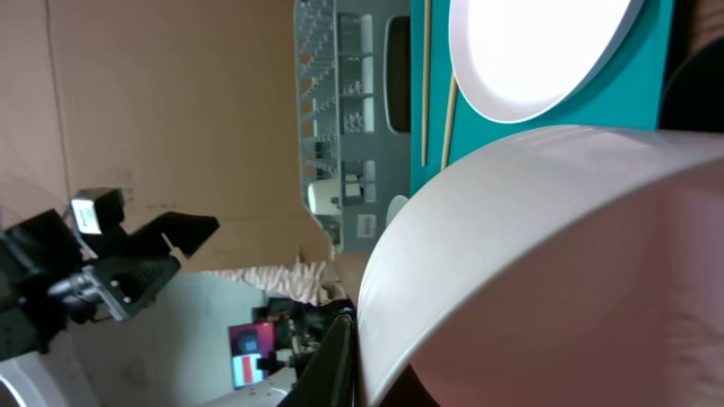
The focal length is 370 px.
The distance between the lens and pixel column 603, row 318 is 0.123 m.
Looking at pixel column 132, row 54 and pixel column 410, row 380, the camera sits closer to pixel column 410, row 380.
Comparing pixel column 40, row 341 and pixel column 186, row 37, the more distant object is pixel column 186, row 37.
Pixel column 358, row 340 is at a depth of 0.082 m.
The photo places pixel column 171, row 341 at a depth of 3.381 m.
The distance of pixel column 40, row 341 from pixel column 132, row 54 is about 0.741 m.
